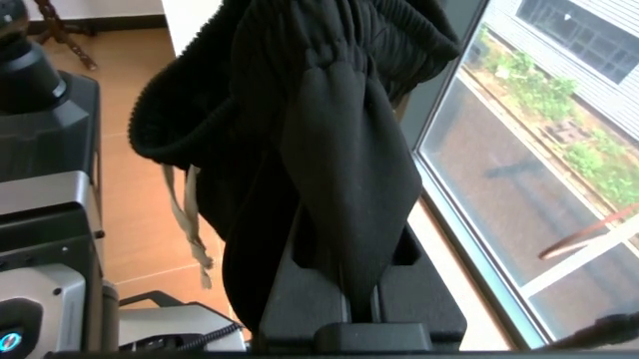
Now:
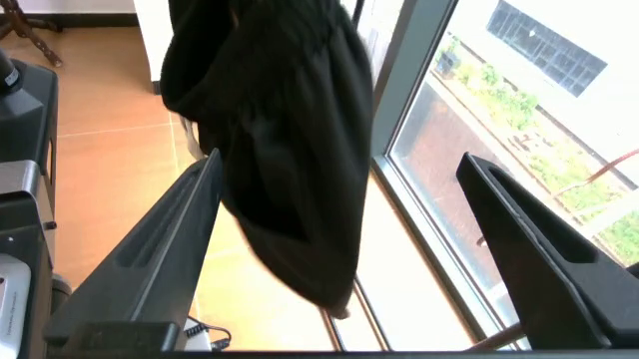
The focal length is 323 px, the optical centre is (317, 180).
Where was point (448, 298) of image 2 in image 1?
[481, 298]
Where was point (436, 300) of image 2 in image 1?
[468, 300]
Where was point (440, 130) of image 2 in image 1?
[472, 124]
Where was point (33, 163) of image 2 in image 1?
[82, 173]
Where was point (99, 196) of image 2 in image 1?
[133, 195]
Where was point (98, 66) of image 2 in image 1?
[128, 67]
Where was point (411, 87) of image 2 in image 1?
[442, 83]
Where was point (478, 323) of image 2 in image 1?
[515, 326]
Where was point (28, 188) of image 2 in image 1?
[79, 199]
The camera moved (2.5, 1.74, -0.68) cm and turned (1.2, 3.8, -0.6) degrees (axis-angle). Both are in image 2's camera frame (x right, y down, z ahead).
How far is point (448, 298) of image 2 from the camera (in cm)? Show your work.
In image 1: (481, 298)
Lens distortion: small
Corrected for the turn = (481, 298) rotated by (-1.2, -3.8, 0.6) degrees = (455, 304)
Parallax in x = 455 - 448 = 7 px, too small to triangulate
Depth by eye ≈ 126.9 cm
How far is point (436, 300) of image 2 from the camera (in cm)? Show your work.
In image 1: (468, 300)
Lens distortion: small
Corrected for the turn = (468, 300) rotated by (-1.2, -3.8, 0.6) degrees = (442, 306)
Parallax in x = 442 - 436 = 6 px, too small to triangulate
Depth by eye ≈ 125.8 cm
